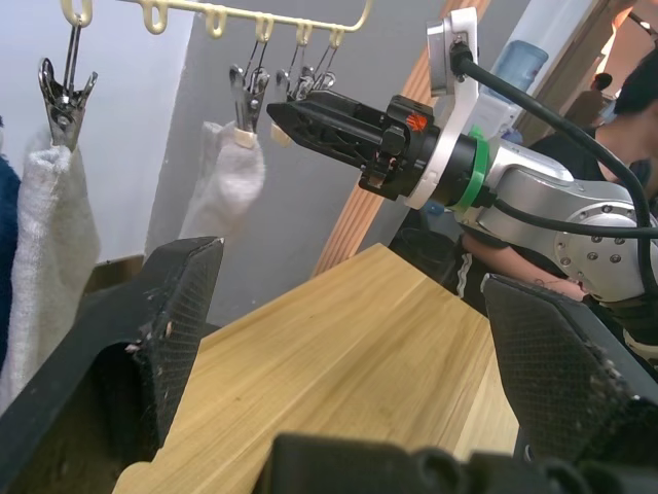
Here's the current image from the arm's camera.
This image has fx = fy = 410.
Prompt: What is the distance between the camera and the person at (629,114), in centimeters?
Response: 82.1

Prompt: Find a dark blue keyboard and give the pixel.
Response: not in view

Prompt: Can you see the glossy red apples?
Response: no

